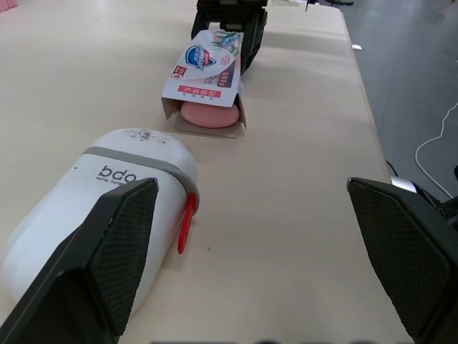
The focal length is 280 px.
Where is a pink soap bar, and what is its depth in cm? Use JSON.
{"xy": [202, 115], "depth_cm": 22.9}
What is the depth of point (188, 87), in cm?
22.4
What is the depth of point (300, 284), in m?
0.13
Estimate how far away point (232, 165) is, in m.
0.20
